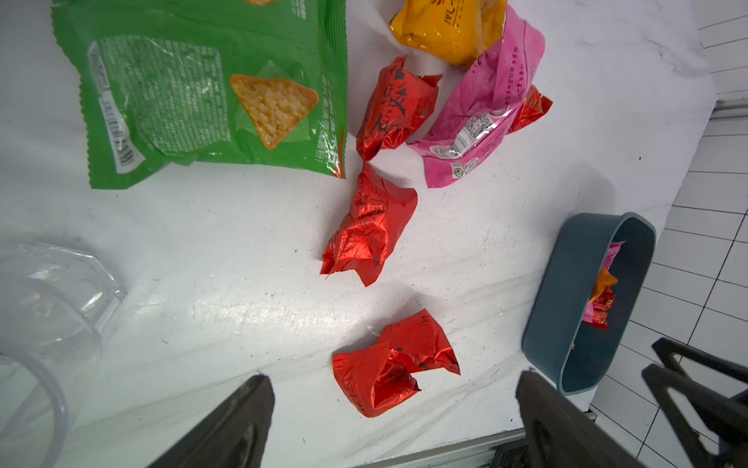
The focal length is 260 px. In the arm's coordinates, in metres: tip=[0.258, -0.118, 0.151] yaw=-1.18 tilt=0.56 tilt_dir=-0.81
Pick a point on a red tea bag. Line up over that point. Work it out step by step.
Red tea bag: pixel (359, 249)
Going straight down, the gripper lands at: (295, 260)
Offset right in the image ~ 0.046 m
Offset up in the image ~ 0.007 m
Image right, in the arm's axes = (cos(yaw), sin(yaw)) = (cos(-1.18), sin(-1.18)) = (0.381, -0.925)
Image up, in the arm's axes = (-sin(yaw), cos(yaw)) = (0.925, 0.381)
Move = offset right * image right + offset up * image up = 0.046 * (0.381, -0.925) + 0.007 * (0.925, 0.381) = (0.024, -0.040) m
Target = tip + move = (0.258, -0.118) + (0.024, -0.040) = (0.282, -0.158) m
Length of the move = sqrt(0.024**2 + (-0.040)**2) = 0.047 m
Lined up to begin with (within 0.02 m)? 0.047 >= 0.02, so no
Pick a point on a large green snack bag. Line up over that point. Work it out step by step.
Large green snack bag: pixel (157, 55)
Going straight down, the gripper lands at: (295, 260)
Offset right in the image ~ -0.058 m
Offset up in the image ~ 0.112 m
Image right, in the arm's axes = (cos(yaw), sin(yaw)) = (cos(-1.18), sin(-1.18)) = (0.381, -0.925)
Image up, in the arm's axes = (-sin(yaw), cos(yaw)) = (0.925, 0.381)
Move = offset right * image right + offset up * image up = -0.058 * (0.381, -0.925) + 0.112 * (0.925, 0.381) = (0.082, 0.096) m
Target = tip + move = (0.258, -0.118) + (0.082, 0.096) = (0.340, -0.022) m
Length of the move = sqrt(0.082**2 + 0.096**2) = 0.126 m
Lined up to begin with (within 0.02 m)? 0.126 >= 0.02, so no
